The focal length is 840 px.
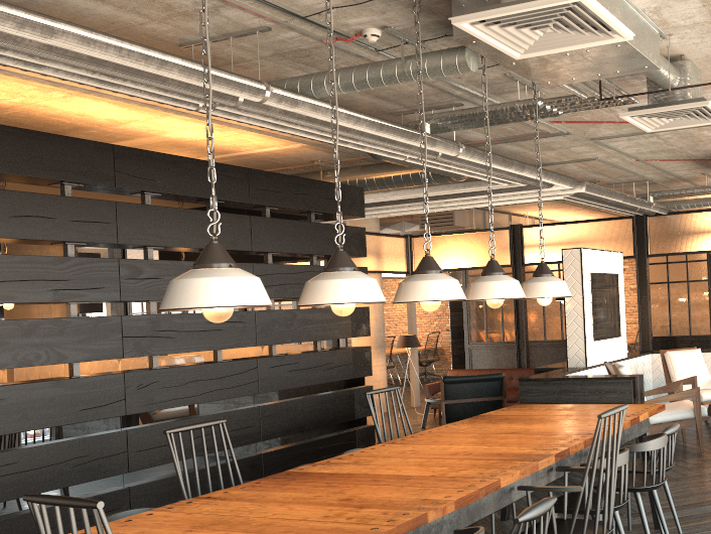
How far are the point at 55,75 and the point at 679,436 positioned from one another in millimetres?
6777

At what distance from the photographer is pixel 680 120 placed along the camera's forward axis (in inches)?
210

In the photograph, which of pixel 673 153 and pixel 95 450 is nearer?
pixel 95 450

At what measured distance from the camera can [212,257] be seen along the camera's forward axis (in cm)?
306

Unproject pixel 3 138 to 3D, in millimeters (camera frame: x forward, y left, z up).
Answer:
(5770, 1997, 749)

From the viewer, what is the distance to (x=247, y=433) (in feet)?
23.2

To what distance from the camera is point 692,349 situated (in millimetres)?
9548

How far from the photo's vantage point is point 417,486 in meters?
3.50

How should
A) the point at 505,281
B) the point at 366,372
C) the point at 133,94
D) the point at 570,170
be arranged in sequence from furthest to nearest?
the point at 570,170, the point at 366,372, the point at 133,94, the point at 505,281

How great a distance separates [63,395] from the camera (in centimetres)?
592

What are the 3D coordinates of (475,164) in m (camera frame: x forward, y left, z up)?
(7.11, -1.00, 0.87)

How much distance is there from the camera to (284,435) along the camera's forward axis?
7406mm

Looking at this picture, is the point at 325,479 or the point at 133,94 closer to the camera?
the point at 325,479

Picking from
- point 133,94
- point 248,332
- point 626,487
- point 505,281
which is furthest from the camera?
point 248,332

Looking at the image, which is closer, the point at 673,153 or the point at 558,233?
the point at 673,153

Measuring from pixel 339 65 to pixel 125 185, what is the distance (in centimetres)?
178

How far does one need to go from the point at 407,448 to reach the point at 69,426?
8.27 feet

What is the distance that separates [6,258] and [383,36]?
2.60 meters

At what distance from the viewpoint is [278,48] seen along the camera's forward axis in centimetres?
531

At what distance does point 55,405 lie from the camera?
587 centimetres

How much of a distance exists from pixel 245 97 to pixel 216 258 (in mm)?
1988

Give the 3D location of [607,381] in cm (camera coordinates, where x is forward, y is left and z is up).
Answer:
(729, -224, -103)

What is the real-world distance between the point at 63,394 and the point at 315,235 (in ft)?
8.78
